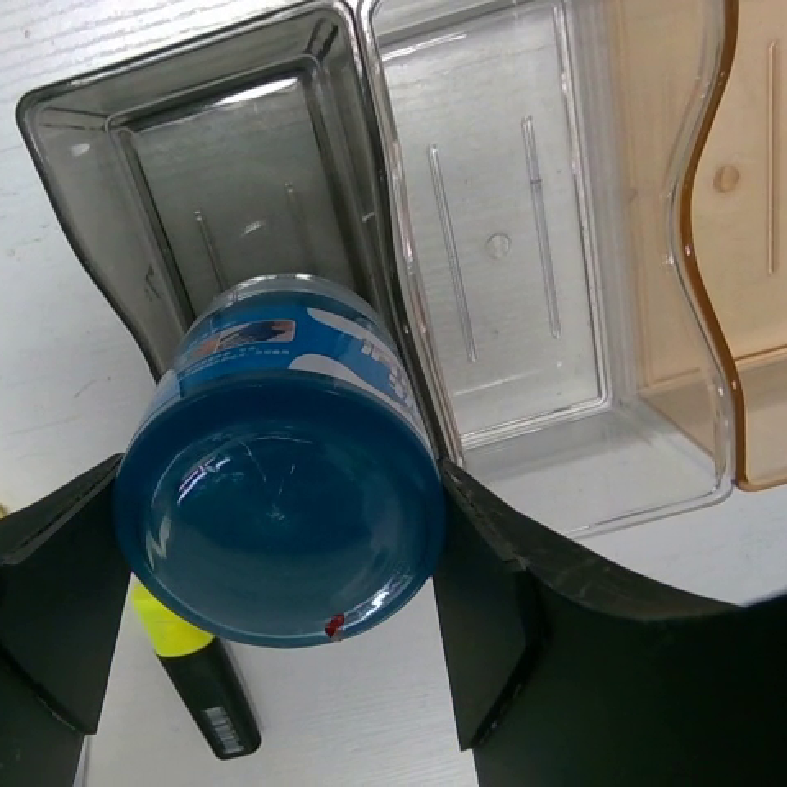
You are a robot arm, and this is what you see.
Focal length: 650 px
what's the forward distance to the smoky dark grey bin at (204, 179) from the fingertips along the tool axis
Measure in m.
0.110 m

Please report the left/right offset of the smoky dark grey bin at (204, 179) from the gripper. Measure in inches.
left by 1.2 in

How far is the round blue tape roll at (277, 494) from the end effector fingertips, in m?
0.030 m

